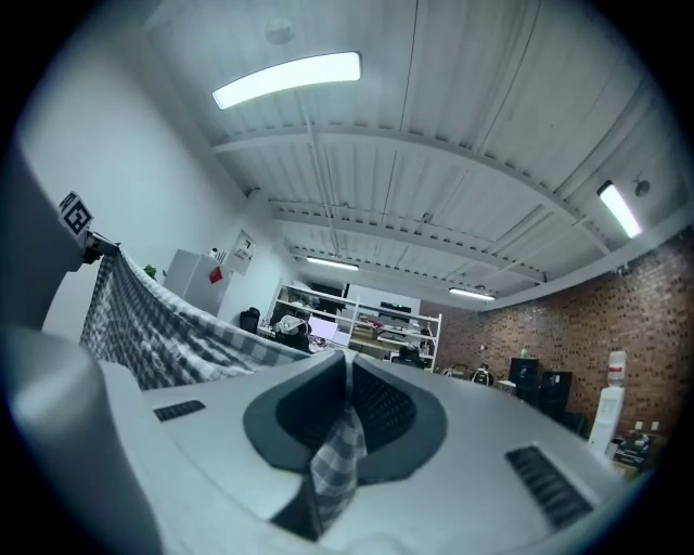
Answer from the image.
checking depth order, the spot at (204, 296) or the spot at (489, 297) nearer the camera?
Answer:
The spot at (204, 296).
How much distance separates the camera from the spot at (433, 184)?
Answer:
1.52 meters.
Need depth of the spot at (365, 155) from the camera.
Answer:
1.43 meters.
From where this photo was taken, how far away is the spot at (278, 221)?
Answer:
2.84 meters.
